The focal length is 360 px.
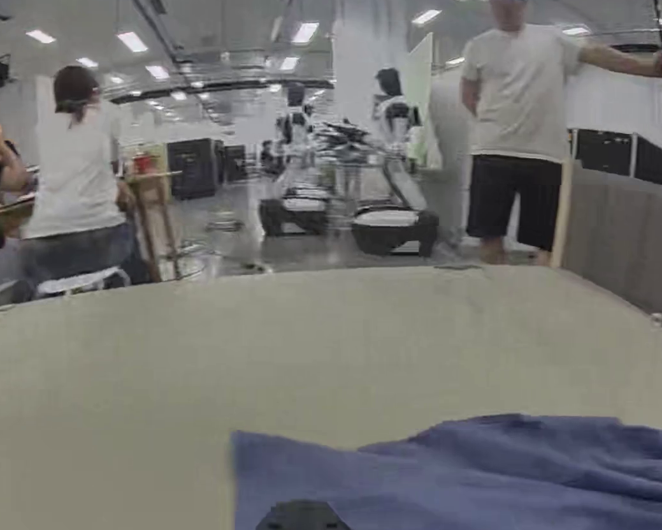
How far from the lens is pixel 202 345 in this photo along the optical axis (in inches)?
21.71

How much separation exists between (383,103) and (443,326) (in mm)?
2592

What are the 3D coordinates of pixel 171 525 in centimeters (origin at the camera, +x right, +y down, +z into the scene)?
(-13.7, 21.9, 23.2)

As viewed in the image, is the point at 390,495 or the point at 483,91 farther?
the point at 483,91

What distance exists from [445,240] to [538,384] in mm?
3111

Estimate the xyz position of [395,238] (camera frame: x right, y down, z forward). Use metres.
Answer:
(0.506, -0.221, 2.863)

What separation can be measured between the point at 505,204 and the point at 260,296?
4.184 ft

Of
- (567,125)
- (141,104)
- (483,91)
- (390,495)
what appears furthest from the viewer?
(141,104)

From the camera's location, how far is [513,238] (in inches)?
63.51

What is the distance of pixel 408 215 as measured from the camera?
2.911 metres

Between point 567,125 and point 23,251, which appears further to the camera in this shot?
point 567,125

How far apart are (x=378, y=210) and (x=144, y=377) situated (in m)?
2.709

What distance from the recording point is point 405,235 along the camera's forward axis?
285.5cm

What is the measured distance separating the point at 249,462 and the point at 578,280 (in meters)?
1.106

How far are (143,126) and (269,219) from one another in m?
5.142

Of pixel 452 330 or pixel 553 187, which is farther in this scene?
pixel 553 187

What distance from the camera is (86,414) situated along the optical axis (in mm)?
364

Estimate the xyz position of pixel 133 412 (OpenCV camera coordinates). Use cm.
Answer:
(-24.7, 17.6, 37.8)

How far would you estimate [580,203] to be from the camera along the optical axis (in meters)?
1.009

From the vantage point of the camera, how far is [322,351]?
54.2cm

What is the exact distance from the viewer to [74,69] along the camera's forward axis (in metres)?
1.080

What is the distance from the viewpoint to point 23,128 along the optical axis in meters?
4.501

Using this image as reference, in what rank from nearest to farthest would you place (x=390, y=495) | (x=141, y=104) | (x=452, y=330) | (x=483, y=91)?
(x=390, y=495) < (x=452, y=330) < (x=483, y=91) < (x=141, y=104)
